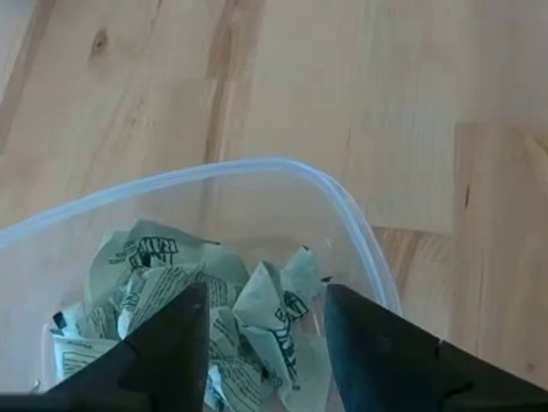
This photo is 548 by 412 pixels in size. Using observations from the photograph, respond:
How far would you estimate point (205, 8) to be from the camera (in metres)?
0.23

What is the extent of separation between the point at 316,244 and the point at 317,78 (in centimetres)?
7.7

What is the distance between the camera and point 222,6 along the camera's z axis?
0.22 meters

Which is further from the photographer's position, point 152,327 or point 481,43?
point 481,43

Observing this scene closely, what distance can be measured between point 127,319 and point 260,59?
135 mm

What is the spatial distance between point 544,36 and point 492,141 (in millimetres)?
55

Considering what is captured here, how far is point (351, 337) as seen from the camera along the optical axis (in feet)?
0.29

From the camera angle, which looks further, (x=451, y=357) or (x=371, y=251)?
(x=371, y=251)

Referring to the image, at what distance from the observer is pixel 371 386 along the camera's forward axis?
80 millimetres

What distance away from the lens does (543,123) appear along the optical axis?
0.613ft

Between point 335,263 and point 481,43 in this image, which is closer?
point 335,263

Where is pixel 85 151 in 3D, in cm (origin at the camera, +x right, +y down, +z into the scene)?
(-8.9, -2.6, 20.2)

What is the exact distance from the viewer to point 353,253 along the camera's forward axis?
0.573 feet

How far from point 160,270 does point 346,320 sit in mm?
75

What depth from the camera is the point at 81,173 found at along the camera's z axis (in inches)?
7.80

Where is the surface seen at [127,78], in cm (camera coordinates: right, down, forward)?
(-7.2, -6.3, 21.4)

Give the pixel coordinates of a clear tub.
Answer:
(361, 249)

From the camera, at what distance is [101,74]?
217mm
